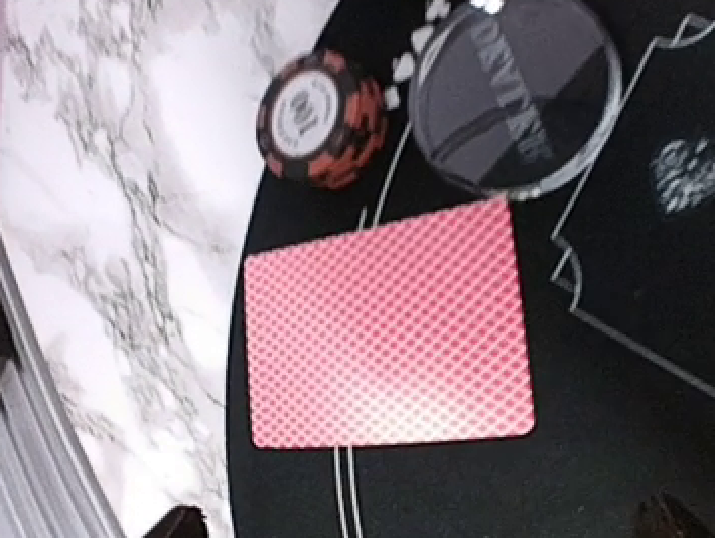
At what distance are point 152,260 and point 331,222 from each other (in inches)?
3.57

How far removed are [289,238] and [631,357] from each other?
0.12 metres

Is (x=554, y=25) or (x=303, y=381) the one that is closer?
(x=554, y=25)

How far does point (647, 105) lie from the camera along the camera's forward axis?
164 millimetres

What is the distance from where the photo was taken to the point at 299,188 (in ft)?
0.74

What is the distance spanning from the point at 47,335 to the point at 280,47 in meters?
0.18

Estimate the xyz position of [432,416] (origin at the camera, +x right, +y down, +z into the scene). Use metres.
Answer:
(0.020, 0.041, 0.188)

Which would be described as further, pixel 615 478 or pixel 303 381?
pixel 303 381

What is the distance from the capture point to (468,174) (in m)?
0.18

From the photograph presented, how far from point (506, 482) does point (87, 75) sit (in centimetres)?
27.2

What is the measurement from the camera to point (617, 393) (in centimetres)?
16.1

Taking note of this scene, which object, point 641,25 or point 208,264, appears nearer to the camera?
point 641,25

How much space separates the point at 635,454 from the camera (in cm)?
15.6

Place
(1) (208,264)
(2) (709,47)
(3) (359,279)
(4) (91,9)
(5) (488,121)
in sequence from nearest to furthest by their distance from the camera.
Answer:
(2) (709,47), (5) (488,121), (3) (359,279), (1) (208,264), (4) (91,9)

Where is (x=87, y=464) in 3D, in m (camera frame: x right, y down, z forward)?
(-0.116, 0.086, 0.279)

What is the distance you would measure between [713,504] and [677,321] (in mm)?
46

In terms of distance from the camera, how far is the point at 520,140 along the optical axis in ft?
0.57

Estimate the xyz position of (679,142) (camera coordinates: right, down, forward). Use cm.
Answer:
(8.0, -3.1, 15.8)

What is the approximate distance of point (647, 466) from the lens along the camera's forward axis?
154 mm

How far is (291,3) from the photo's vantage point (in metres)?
0.24

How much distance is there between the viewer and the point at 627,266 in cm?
16.3

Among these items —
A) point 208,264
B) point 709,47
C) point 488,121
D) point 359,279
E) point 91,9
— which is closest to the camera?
point 709,47

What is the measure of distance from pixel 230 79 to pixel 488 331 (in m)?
0.14
